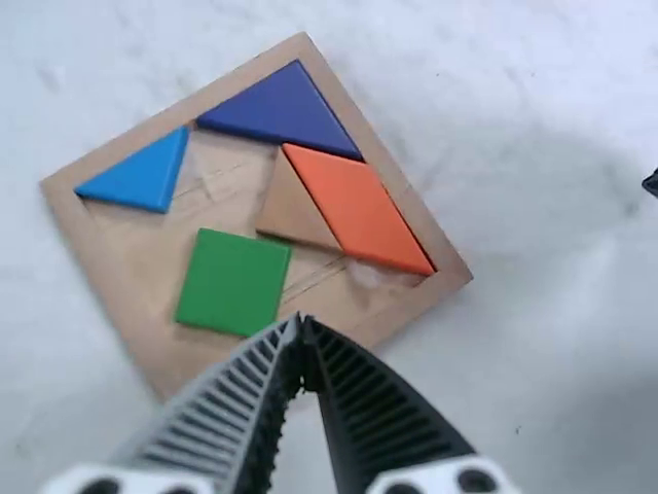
### For the log: distance between the spot at pixel (214,339) and the spot at pixel (451,303), in inches?
3.6 inches.

### How far does the spot at pixel (357,223) lie from the point of view of this shot, in inches?
6.9 inches.

### Quick one: depth of the spot at pixel (236,234), in inches?
7.1 inches.

### State how much farther from the camera the spot at pixel (451,303) is than the spot at pixel (389,434). I need it in inches.
3.6 inches.

### How far off is the spot at pixel (97,201) from the spot at pixel (357,223), in inches?
3.9 inches.

